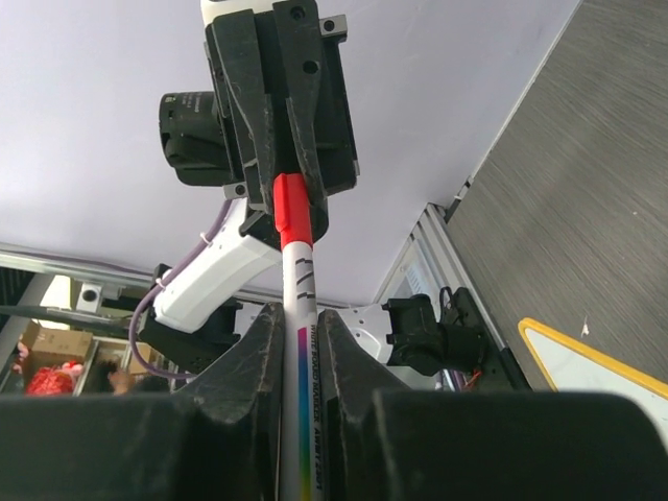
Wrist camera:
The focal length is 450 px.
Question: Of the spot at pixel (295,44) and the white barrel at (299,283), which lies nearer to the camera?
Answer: the white barrel at (299,283)

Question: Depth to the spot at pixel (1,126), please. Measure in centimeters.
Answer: ~66.5 cm

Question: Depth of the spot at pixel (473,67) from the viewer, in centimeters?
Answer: ~69.4 cm

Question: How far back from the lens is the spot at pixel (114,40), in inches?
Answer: ~24.0 in

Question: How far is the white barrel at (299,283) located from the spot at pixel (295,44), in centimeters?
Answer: ~14.0 cm

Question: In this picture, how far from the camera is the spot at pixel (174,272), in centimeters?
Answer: ~47.2 cm

